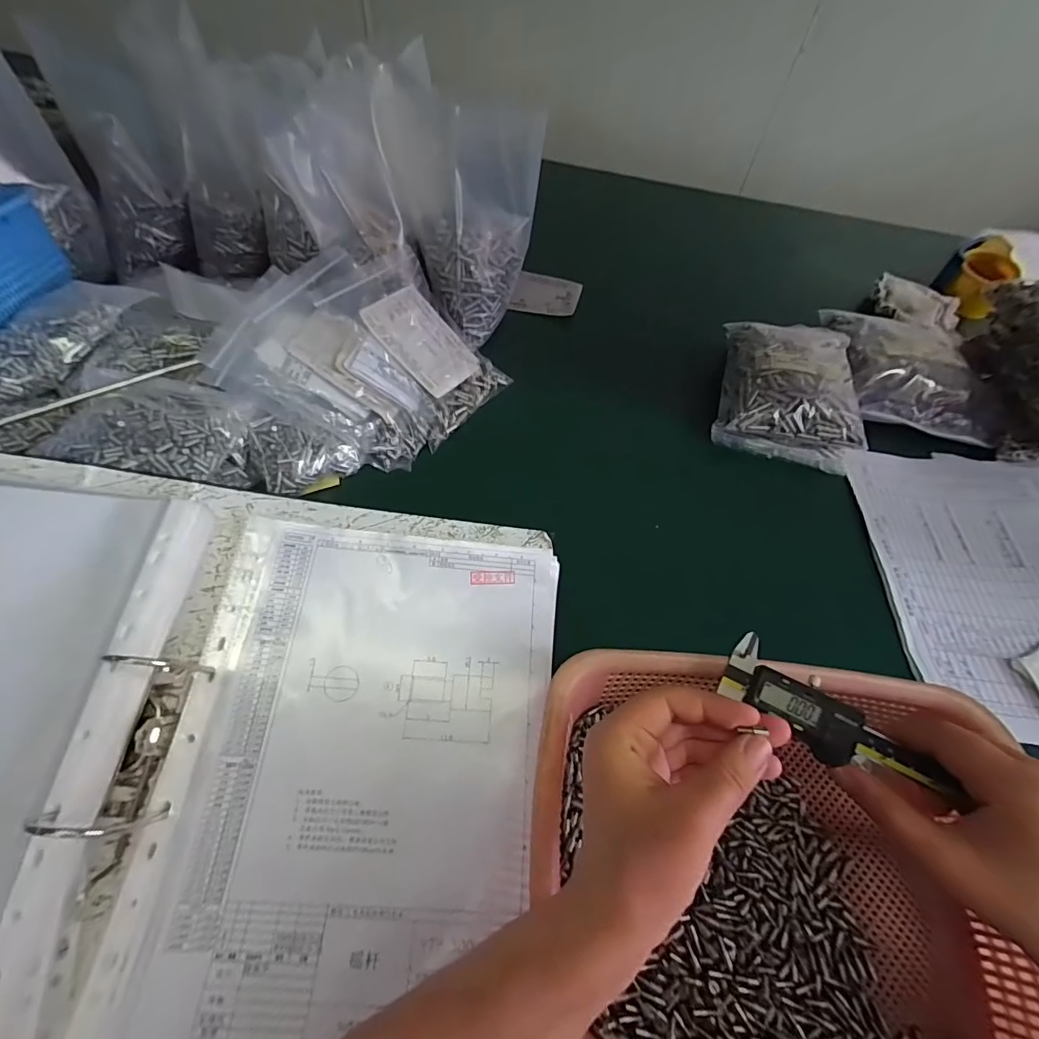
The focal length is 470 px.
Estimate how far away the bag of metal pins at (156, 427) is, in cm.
40.7
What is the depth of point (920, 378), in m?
0.546
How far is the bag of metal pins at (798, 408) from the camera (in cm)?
53.2
